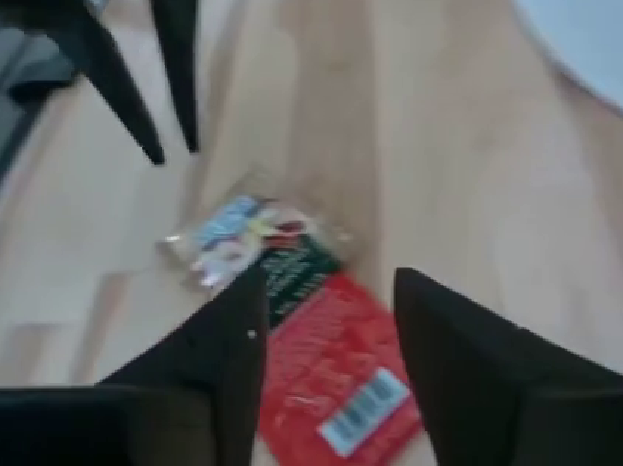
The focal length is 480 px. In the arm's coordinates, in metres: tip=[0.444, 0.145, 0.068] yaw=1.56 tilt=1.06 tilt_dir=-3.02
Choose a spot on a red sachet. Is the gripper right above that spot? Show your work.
Red sachet: at (340, 419)
Going straight down, the gripper lands at: (363, 390)
Gap right in the image ≈ -0.009 m
Gap up in the image ≈ -0.009 m
Image right, in the arm's axes = (cos(yaw), sin(yaw)) = (cos(1.56), sin(1.56)) = (0.011, 1.000)
Image up, in the arm's axes = (-sin(yaw), cos(yaw)) = (-1.000, 0.011)
Move = gap right * image right + gap up * image up = -0.009 * (0.011, 1.000) + (-0.009) * (-1.000, 0.011) = (0.009, -0.009) m
New position = tip + move = (0.444, 0.145) + (0.009, -0.009) = (0.453, 0.136) m
Distance to move = sqrt(0.009^2 + (-0.009)^2) = 0.013 m
Lined up (within 0.02 m)? 0.013 < 0.02, so yes
